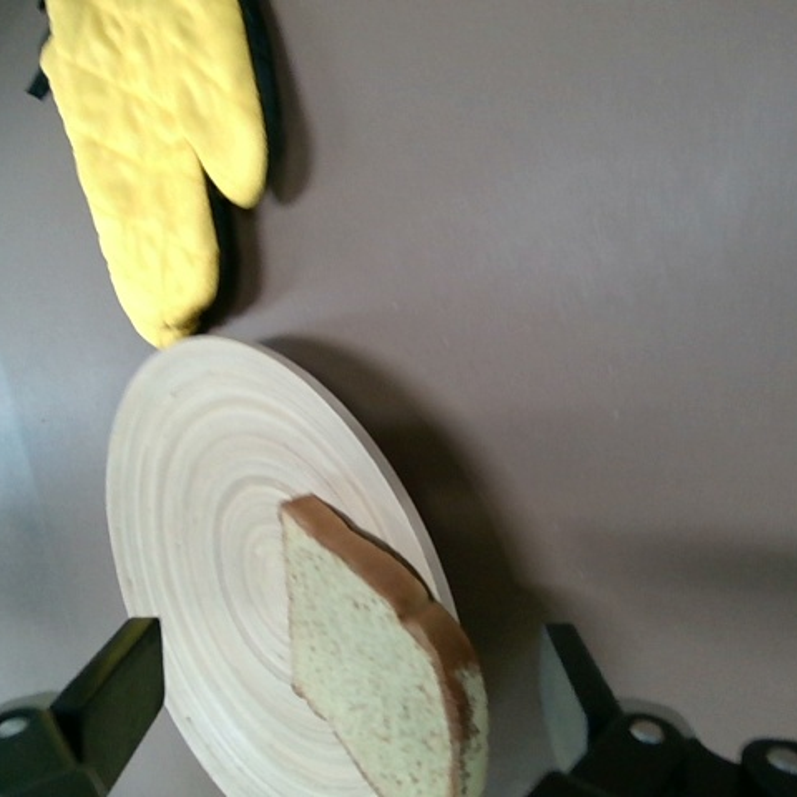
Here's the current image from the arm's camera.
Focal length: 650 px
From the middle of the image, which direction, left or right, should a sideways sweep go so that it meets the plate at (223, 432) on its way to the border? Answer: left
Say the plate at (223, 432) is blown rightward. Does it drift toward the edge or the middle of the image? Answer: the middle
